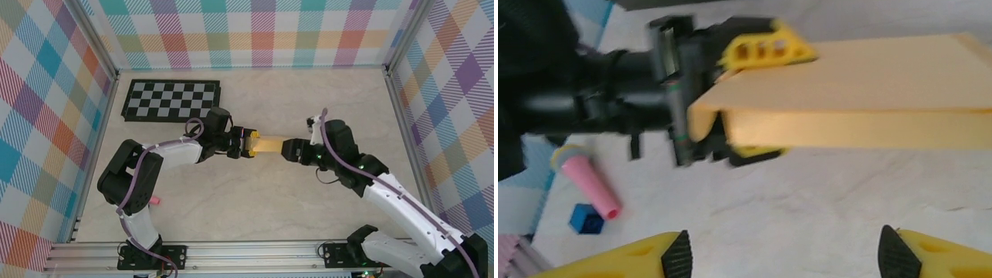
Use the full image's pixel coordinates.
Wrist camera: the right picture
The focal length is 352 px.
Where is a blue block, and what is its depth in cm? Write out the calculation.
Location: (585, 218)
Opposite edges: (570, 218), (604, 220)
Apparent size = √((604 − 570)² + (220 − 218)²) = 34 px
Real size ≈ 4.5 cm
Distance = focal length × real size ÷ apparent size = 352 × 4.5 ÷ 34 = 46.6 cm
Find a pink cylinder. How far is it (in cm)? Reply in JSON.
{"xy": [587, 185], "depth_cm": 50.3}
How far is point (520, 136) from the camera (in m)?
0.231
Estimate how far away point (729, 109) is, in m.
0.159
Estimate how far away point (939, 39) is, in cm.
24.6
